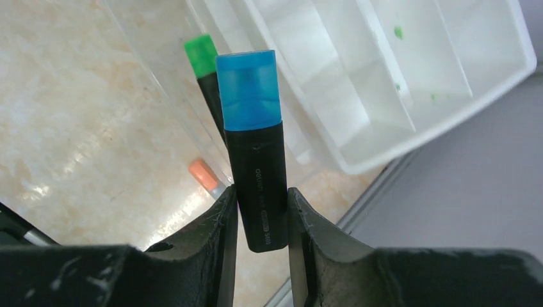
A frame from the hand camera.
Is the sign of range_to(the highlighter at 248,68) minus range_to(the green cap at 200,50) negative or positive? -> Negative.
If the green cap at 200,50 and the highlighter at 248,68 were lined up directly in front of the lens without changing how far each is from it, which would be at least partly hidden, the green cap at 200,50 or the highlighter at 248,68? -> The green cap.
